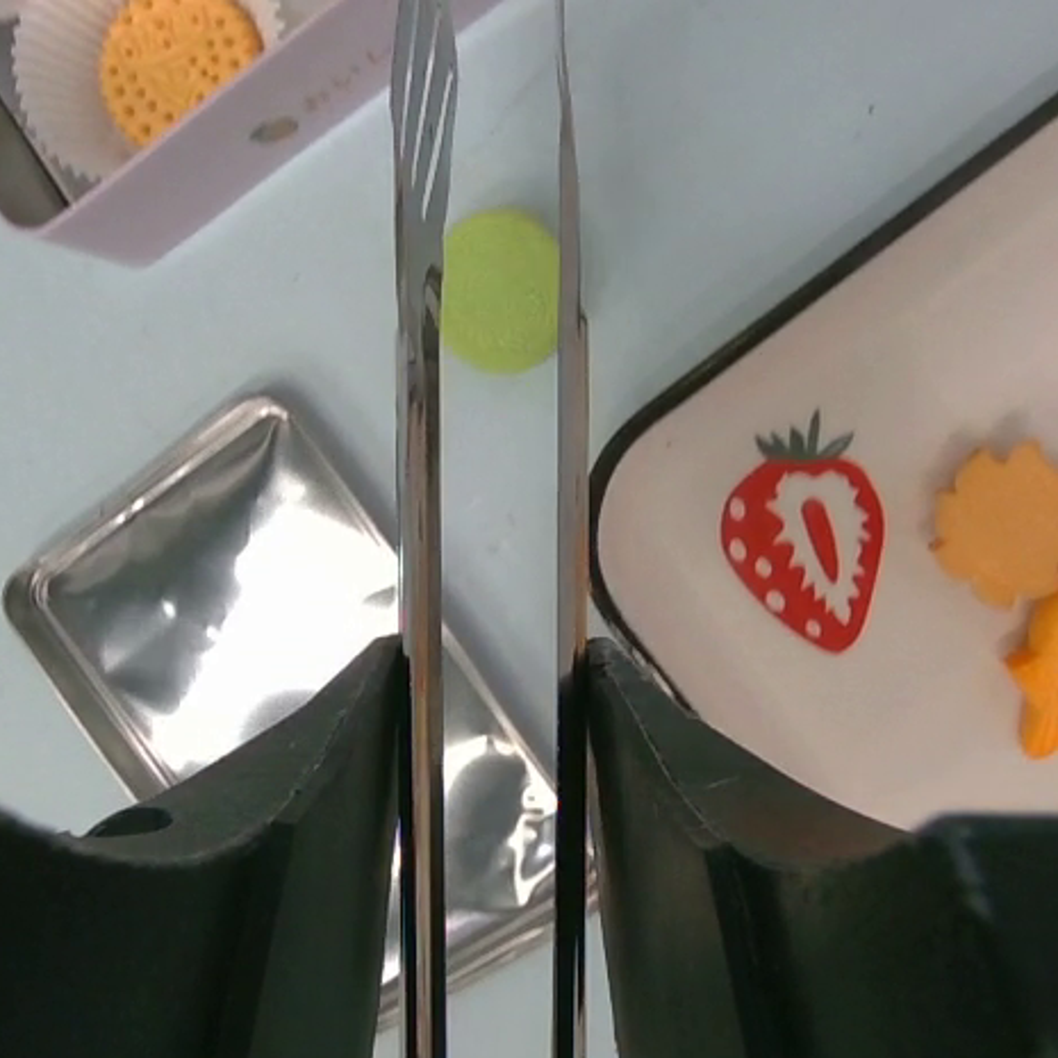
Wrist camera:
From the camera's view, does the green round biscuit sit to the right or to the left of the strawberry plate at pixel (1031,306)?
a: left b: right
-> a: left
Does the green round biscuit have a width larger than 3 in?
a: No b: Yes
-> a: No
